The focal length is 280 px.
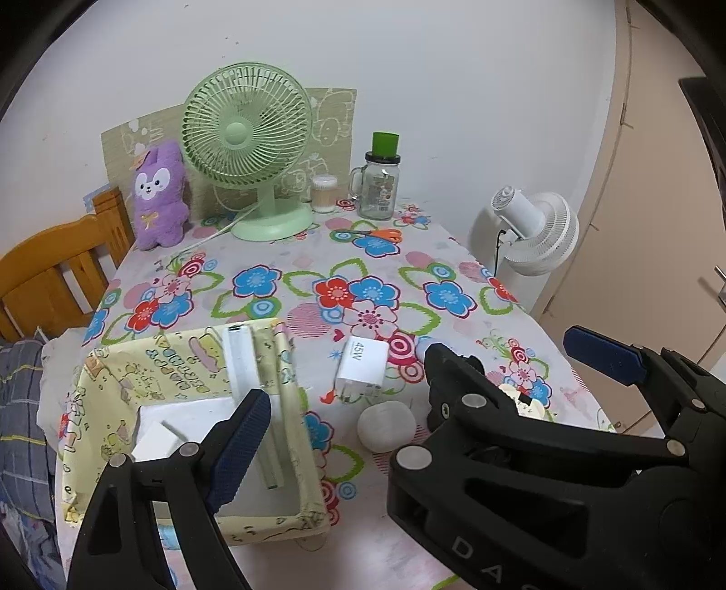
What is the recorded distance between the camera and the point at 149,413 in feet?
0.707

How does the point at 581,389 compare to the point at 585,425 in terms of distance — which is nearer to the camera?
the point at 585,425

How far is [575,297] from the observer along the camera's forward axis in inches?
41.11

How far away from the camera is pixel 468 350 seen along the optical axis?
33.1cm

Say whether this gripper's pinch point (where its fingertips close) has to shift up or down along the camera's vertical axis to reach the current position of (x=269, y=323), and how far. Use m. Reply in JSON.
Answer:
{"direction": "up", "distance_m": 0.030}

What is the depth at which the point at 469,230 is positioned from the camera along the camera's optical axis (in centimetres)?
86.3

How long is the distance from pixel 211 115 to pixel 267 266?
262 millimetres

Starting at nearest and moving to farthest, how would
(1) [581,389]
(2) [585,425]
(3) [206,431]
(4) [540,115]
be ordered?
(3) [206,431], (2) [585,425], (1) [581,389], (4) [540,115]

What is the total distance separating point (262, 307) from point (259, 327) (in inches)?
6.17

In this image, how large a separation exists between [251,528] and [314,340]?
0.235 m

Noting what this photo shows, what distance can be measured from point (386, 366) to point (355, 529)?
0.162m

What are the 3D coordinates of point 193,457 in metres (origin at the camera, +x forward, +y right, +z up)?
(0.065, -0.052, -0.043)

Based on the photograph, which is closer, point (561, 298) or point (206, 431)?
point (206, 431)

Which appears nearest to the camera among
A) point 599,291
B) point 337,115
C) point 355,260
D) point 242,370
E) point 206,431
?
point 242,370

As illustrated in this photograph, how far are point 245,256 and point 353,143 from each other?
37.2cm

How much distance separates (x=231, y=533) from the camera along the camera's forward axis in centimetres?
9.7

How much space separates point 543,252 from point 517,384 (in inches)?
21.08

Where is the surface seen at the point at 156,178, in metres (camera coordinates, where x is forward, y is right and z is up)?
(0.382, -0.410, 0.273)

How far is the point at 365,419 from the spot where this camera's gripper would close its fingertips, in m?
0.122

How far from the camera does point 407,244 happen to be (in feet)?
1.649

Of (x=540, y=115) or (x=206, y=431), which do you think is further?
(x=540, y=115)

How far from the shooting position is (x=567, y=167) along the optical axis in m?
0.760

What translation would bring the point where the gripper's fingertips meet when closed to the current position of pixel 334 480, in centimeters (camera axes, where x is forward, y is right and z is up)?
(8.1, -2.7, -10.7)

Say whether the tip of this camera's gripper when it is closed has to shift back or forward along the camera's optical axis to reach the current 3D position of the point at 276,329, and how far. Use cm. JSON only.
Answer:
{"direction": "forward", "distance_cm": 7.5}

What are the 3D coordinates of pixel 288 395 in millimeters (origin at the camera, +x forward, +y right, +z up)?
(166, -48, -49)

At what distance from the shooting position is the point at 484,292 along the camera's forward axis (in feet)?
1.380

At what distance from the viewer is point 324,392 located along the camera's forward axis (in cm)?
27.6
